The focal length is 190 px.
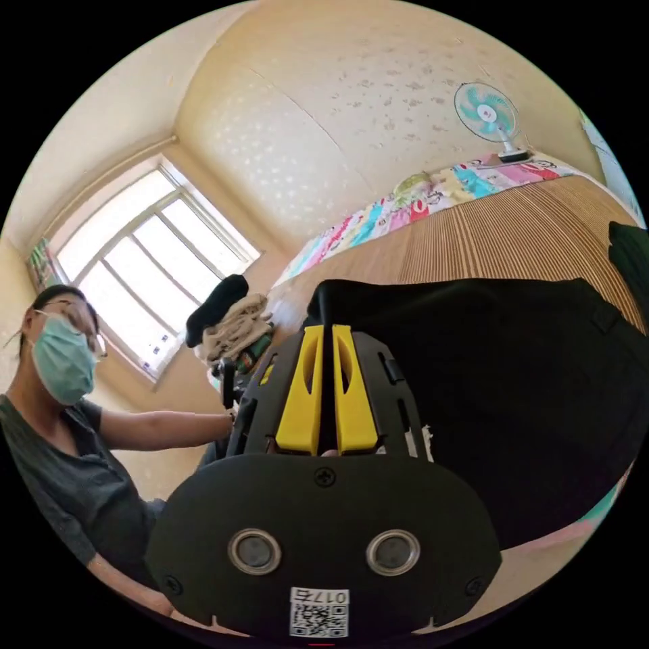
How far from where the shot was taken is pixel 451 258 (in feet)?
1.272

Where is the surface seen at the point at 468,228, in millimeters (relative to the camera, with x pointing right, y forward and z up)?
(404, 402, 291)

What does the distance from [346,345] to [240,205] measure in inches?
95.80

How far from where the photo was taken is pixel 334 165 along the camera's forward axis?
1.151 metres

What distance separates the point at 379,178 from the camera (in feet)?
3.626

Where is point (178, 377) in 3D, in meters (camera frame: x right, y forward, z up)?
(-1.332, 1.388, -0.412)

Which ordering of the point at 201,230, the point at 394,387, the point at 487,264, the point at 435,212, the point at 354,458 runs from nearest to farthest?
the point at 354,458 → the point at 394,387 → the point at 487,264 → the point at 435,212 → the point at 201,230

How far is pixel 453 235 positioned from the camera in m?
0.434

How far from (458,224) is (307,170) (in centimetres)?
141.4

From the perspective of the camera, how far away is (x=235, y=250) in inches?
74.31

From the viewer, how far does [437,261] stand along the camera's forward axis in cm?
41.7

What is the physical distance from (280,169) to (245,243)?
0.881 meters

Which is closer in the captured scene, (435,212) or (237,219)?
(435,212)

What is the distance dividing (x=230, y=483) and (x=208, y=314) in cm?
73.4

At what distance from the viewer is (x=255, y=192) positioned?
5.218ft

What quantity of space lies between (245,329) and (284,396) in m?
0.712

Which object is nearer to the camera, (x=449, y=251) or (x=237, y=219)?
(x=449, y=251)

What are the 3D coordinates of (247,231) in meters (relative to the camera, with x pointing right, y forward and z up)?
(-0.879, 1.851, 1.116)

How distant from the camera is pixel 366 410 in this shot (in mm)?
70

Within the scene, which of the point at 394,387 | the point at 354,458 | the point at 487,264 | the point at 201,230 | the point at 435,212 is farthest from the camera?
the point at 201,230

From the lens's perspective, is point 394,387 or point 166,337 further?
point 166,337

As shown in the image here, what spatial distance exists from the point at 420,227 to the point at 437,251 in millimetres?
231

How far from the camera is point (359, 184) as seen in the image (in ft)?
3.967
